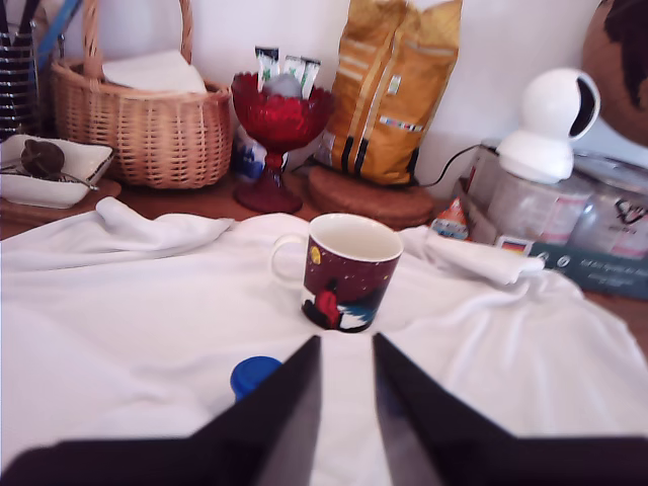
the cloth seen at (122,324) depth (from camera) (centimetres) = 34.7
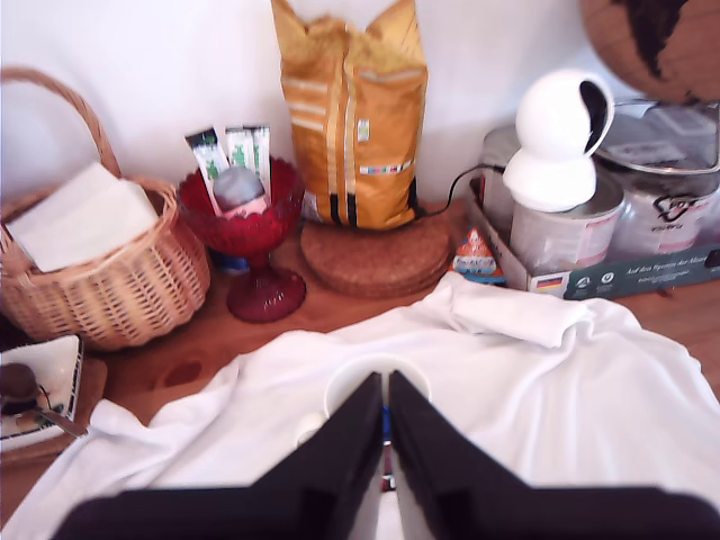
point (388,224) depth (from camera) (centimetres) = 61.2
